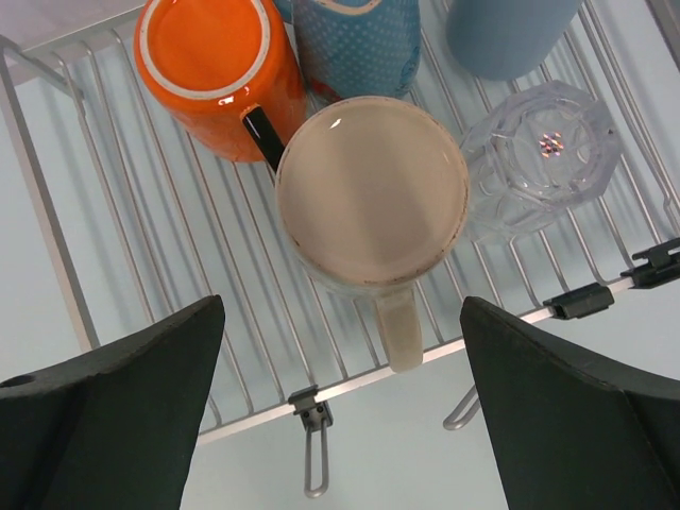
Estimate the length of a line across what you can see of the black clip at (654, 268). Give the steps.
True span ≈ 2.2 cm
Opposite edges: (647, 250), (660, 283)
Span in the image = √((660 − 647)² + (283 − 250)²) = 35 px
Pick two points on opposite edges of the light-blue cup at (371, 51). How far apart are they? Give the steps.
True span ≈ 7.4 cm
Opposite edges: (298, 51), (420, 51)
Span in the image = 420 − 298 = 122 px
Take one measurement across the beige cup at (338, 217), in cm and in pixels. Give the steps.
True span ≈ 6.7 cm
Opposite edges: (276, 199), (449, 251)
Span in the image = √((449 − 276)² + (251 − 199)²) = 181 px
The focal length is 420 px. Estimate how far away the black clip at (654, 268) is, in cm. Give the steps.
Depth = focal length × true span ÷ span in the image = 420 × 2.2 ÷ 35 = 26.4 cm
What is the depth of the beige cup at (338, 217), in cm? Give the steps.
Depth = focal length × true span ÷ span in the image = 420 × 6.7 ÷ 181 = 15.5 cm
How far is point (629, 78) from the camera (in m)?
0.329
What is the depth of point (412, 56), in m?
0.250
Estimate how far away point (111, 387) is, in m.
0.080
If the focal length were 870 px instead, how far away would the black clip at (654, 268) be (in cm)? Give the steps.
Depth = focal length × true span ÷ span in the image = 870 × 2.2 ÷ 35 = 54.7 cm
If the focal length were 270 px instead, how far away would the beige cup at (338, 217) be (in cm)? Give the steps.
Depth = focal length × true span ÷ span in the image = 270 × 6.7 ÷ 181 = 10.0 cm
